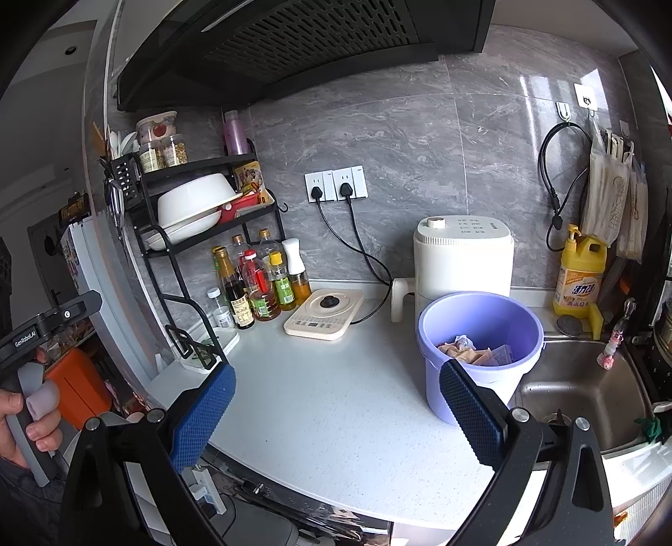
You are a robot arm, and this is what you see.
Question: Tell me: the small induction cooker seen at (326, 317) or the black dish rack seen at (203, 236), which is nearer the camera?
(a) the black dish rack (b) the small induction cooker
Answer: (a) the black dish rack

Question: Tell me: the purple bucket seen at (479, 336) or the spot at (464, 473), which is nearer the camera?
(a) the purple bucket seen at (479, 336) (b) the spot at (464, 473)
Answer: (b) the spot at (464, 473)

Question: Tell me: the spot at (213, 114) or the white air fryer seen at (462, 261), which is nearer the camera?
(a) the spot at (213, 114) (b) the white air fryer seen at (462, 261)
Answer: (b) the white air fryer seen at (462, 261)

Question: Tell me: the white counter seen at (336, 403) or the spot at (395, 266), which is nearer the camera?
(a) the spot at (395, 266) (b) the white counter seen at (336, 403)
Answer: (b) the white counter seen at (336, 403)

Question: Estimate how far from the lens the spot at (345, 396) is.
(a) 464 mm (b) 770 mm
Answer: (a) 464 mm

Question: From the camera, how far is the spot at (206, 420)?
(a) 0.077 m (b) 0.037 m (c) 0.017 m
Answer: (a) 0.077 m

